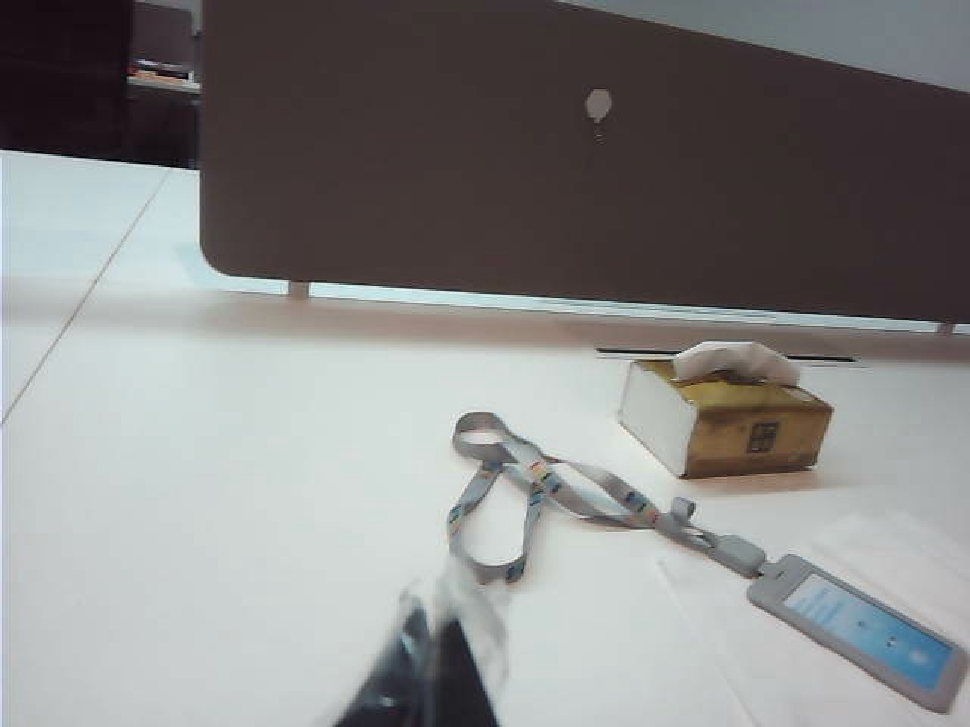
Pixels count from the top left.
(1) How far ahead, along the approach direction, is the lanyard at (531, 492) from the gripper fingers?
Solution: 30.5 cm more.
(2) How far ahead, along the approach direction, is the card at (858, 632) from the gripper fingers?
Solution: 20.6 cm more.
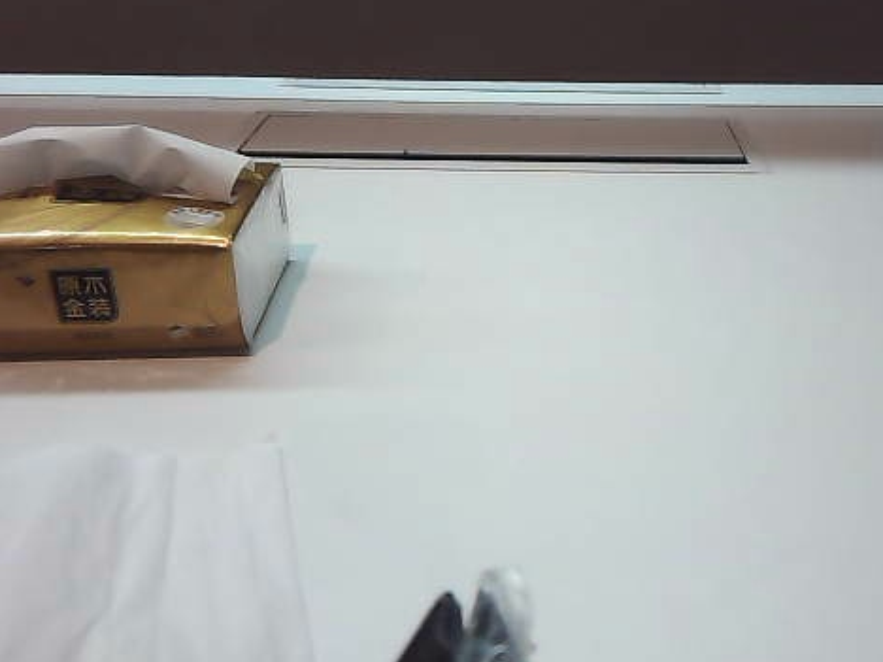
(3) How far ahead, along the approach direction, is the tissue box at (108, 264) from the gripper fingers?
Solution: 25.9 cm more.
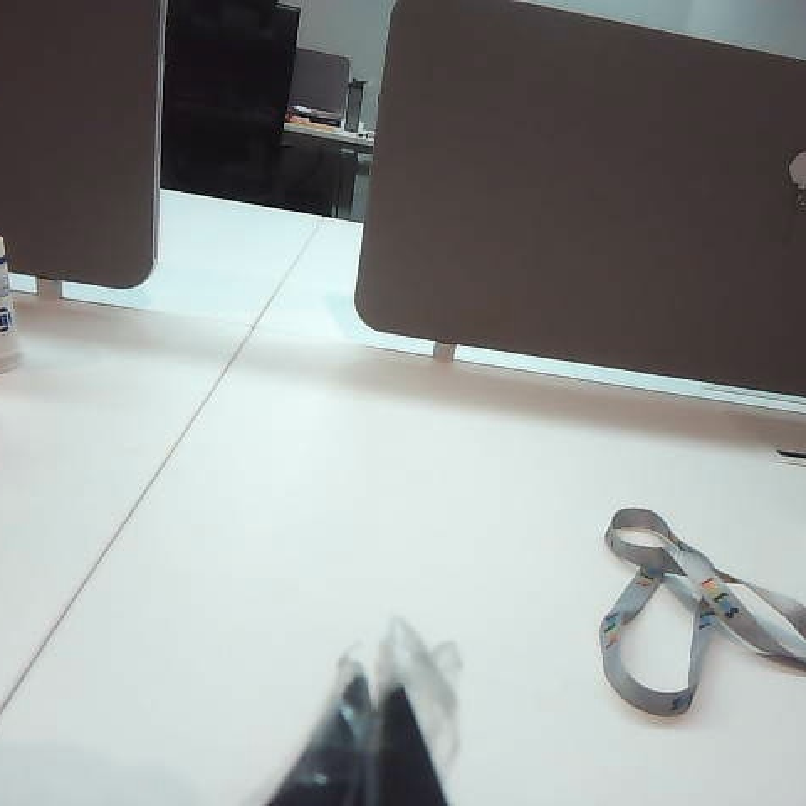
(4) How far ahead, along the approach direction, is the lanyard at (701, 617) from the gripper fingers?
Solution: 26.8 cm more.
